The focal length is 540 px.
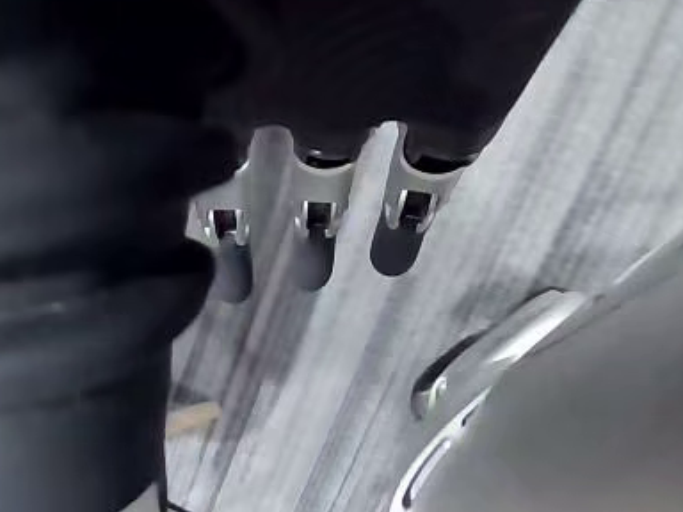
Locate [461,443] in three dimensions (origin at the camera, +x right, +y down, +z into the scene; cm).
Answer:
(3.5, 5.5, 15.5)

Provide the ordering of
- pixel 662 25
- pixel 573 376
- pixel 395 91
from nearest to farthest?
pixel 395 91 → pixel 573 376 → pixel 662 25

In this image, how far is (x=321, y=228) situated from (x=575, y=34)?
510 mm

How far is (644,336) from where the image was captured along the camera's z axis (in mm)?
95

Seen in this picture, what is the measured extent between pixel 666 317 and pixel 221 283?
0.119m

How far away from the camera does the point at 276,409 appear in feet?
2.105

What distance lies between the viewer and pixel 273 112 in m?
0.077

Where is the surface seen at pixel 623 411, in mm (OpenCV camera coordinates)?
(50, 28, 97)

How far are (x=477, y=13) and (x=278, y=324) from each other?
0.586 meters

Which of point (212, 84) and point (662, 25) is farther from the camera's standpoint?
point (662, 25)

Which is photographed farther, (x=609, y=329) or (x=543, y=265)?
(x=543, y=265)

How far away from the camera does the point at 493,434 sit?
0.434 ft

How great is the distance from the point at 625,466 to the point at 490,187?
521 mm

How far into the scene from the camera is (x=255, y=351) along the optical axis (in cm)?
64.8

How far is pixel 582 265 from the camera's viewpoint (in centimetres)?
57.3

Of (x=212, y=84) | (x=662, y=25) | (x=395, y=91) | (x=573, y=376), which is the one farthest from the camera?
(x=662, y=25)

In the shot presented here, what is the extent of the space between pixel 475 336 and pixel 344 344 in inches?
5.76

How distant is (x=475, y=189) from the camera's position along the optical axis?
1.954 feet

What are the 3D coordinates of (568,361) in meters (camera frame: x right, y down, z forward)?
(0.047, 0.022, 0.114)

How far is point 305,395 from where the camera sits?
24.92 inches

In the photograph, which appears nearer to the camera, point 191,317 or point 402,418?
point 191,317

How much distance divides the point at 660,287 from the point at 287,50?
76mm

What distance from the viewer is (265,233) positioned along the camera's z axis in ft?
2.116
